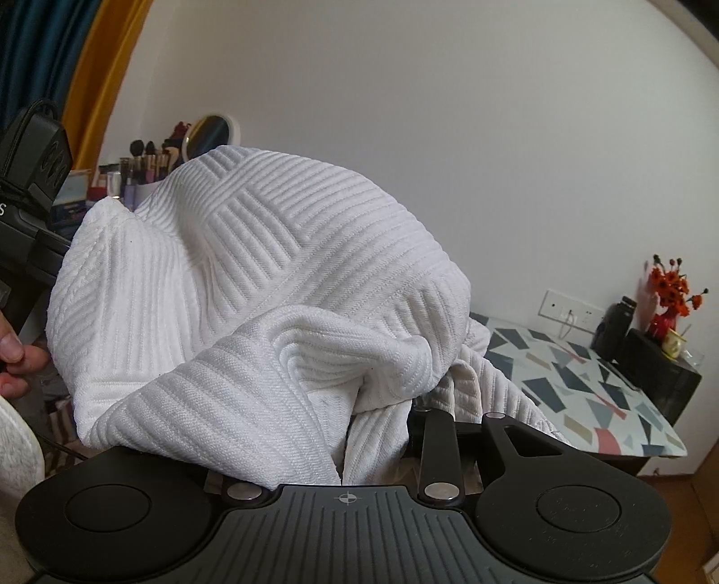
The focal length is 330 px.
What depth would a depth sensor at the camera report for pixel <481, 174>? Roughly is fine.
Answer:
927 millimetres
What depth would a depth sensor at the camera report for pixel <616, 421>? Roughly is fine.
Answer:
595 millimetres
What depth would a depth sensor at the camera report for pixel <593, 392>? Roughly is fine.
Answer:
716 millimetres
